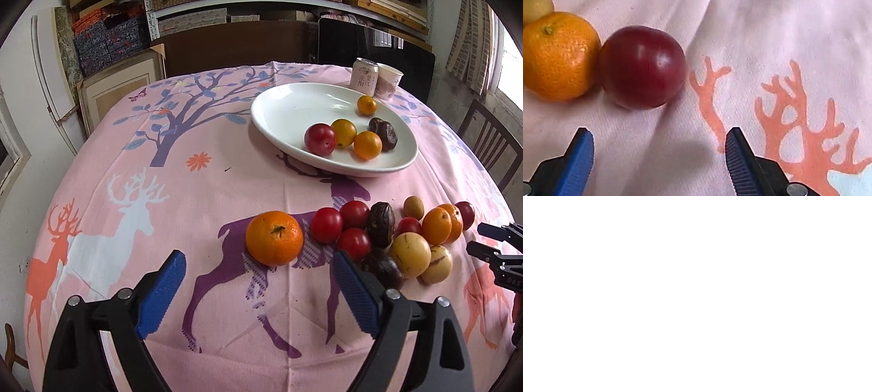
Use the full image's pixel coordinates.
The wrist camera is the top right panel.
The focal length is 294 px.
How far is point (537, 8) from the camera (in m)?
0.167
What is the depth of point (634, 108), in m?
0.137
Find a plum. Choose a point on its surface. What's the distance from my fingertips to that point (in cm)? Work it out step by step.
Where the fingertips would meet: at (663, 141), depth ~ 12.9 cm
Plum: at (643, 67), depth ~ 12.2 cm
Forward = object depth - fingertip depth = 12.2 - 12.9 = -0.7 cm
Right of the fingertips ~ -0.8 cm
Down from the fingertips ~ -3.3 cm
Total distance = sqrt(forward**2 + right**2 + down**2) = sqrt((-0.7)**2 + (-0.8)**2 + (-3.3)**2) = 3.5 cm
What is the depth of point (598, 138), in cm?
13.7
